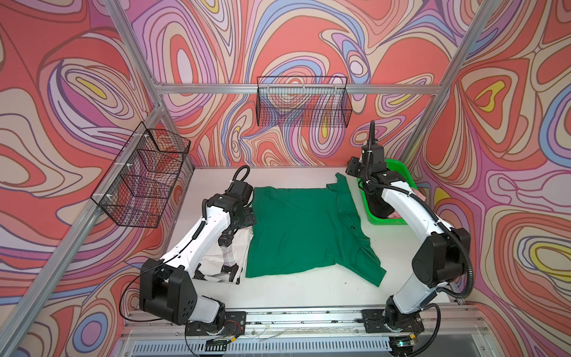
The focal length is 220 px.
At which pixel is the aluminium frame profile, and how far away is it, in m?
(158, 100), 0.938 m
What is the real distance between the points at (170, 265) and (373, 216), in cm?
77.9
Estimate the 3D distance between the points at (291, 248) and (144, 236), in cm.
59.1
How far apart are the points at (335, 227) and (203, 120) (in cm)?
80.6
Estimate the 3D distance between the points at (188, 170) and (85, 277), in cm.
73.5
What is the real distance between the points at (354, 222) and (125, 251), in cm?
90.8
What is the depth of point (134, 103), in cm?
82.0
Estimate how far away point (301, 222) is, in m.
1.002
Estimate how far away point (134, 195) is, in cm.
76.1
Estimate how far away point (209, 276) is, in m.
0.817
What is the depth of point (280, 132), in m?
1.125
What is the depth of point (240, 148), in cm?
119.2
